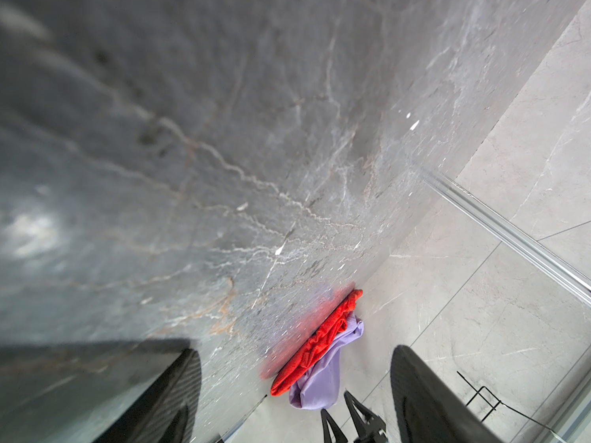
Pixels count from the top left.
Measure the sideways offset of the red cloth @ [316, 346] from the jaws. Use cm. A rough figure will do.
right: 4
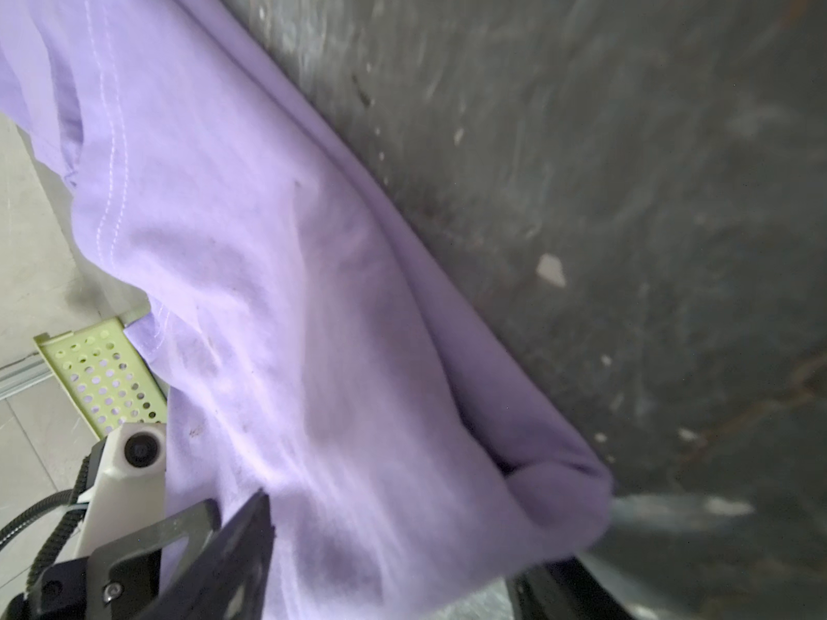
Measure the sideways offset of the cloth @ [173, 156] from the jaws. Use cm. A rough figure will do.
left: 6
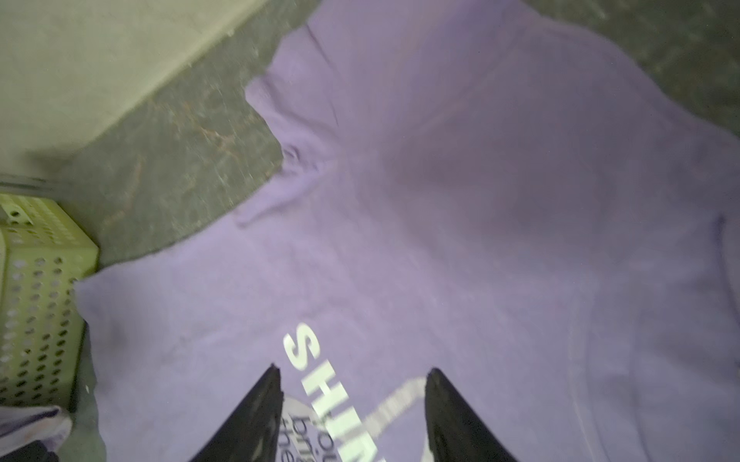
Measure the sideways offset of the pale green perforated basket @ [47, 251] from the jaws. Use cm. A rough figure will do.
left: 37
